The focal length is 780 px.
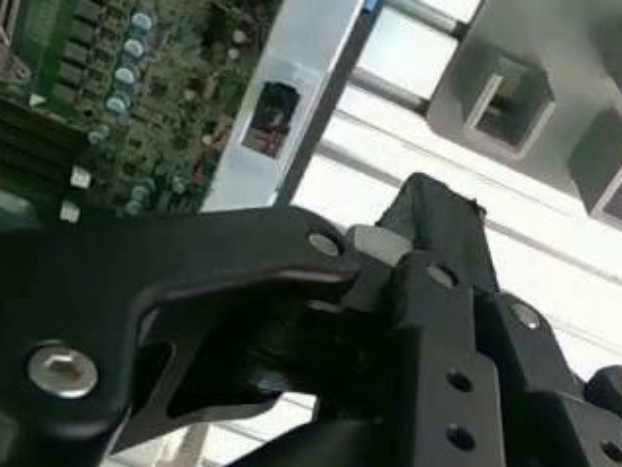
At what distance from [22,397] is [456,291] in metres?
0.07

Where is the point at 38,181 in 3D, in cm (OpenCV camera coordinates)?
(-13.0, -2.5, 38.7)

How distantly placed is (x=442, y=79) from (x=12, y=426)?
31.2cm

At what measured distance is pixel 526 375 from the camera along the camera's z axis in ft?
0.36

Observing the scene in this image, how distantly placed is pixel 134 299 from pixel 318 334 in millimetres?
32

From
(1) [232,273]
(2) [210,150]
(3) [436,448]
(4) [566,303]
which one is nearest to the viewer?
(3) [436,448]

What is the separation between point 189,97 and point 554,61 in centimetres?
16.4

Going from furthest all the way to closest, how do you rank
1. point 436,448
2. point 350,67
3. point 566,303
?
point 566,303 > point 350,67 > point 436,448

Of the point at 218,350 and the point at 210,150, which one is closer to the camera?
the point at 218,350

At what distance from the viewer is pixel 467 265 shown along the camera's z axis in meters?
0.14

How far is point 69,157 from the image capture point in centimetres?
37.8

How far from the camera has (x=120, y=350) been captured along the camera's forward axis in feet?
0.27

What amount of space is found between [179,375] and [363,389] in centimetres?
2.6

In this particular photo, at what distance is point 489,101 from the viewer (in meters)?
0.34

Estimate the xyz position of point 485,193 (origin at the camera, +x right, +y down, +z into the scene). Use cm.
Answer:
(8.8, -2.0, 38.5)

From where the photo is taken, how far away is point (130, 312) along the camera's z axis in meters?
0.09

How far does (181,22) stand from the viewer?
0.34 metres

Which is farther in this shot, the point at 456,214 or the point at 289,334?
the point at 456,214

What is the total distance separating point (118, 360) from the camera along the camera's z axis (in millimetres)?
80

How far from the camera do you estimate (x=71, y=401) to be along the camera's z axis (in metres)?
0.07

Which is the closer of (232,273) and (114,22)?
(232,273)

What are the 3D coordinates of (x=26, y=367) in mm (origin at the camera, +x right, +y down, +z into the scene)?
(-26, 13, 74)

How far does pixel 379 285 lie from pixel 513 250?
0.29 m
